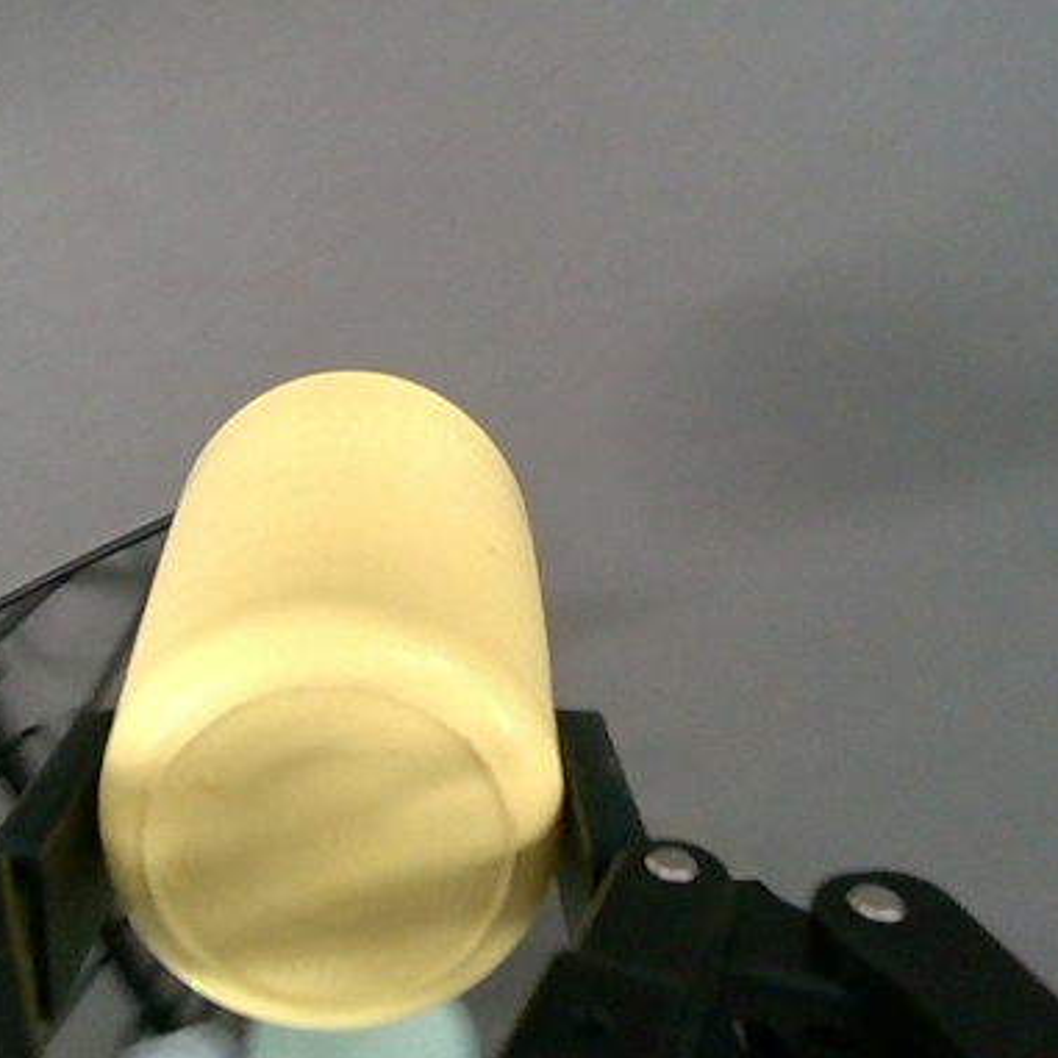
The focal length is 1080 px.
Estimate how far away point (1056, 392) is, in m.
0.363
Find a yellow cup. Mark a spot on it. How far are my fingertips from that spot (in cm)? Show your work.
Where the fingertips would meet: pixel (316, 789), depth ≈ 16.4 cm
Yellow cup: pixel (334, 784), depth ≈ 12.4 cm
Forward = object depth - fingertip depth = 12.4 - 16.4 = -4.0 cm
Right of the fingertips ≈ 0.5 cm
Down from the fingertips ≈ -1.5 cm
Straight-line distance = √(forward² + right² + down²) = √((-4.0)² + 0.5² + (-1.5)²) = 4.3 cm
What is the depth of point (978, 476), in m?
0.372
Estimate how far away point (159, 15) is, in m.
0.373
